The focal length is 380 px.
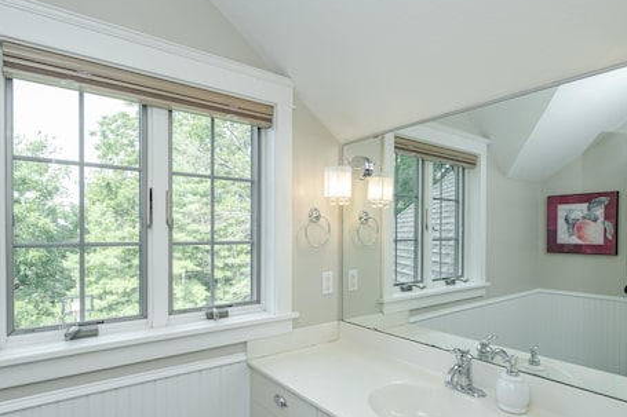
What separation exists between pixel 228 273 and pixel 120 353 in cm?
56

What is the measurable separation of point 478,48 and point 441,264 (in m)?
0.93

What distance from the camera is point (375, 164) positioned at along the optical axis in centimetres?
201

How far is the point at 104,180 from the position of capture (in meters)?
1.52

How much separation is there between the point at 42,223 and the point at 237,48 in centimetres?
110

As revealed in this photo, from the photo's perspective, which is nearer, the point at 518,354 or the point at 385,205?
the point at 518,354

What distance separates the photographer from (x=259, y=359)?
1.76 metres

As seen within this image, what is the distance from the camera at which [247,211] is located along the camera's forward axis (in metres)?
1.89

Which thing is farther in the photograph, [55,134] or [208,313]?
[208,313]

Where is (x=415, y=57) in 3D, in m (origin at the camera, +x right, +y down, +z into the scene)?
(0.39, -0.57, 1.45)

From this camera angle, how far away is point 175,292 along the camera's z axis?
1.66 meters

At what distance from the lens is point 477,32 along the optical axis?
49.2 inches

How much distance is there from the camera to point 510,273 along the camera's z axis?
58.5 inches

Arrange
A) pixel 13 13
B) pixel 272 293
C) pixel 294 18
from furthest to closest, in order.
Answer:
pixel 272 293, pixel 294 18, pixel 13 13

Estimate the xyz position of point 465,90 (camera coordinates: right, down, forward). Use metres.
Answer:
(0.59, -0.46, 1.48)

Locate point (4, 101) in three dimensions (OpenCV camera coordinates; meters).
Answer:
(-1.07, -0.37, 1.35)

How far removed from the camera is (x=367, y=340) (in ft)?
6.30

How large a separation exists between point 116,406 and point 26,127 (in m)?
1.10

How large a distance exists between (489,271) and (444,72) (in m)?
0.82

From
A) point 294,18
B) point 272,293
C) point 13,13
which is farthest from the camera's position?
point 272,293

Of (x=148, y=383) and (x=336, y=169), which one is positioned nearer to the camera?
(x=148, y=383)

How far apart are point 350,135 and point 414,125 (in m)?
0.37

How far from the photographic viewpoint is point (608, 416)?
1080 mm
